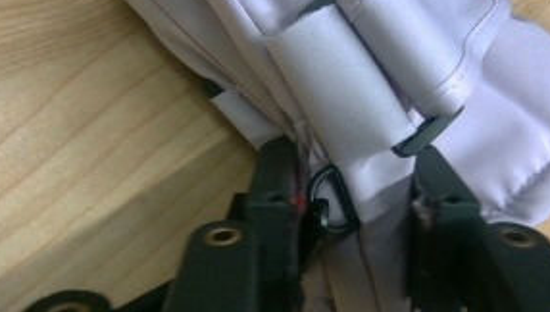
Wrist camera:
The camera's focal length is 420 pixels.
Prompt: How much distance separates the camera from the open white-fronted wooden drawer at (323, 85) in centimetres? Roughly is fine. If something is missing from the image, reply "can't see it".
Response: can't see it

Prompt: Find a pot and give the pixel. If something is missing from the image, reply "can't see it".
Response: can't see it

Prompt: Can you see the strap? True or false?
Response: True.

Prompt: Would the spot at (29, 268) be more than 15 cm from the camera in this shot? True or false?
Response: False.

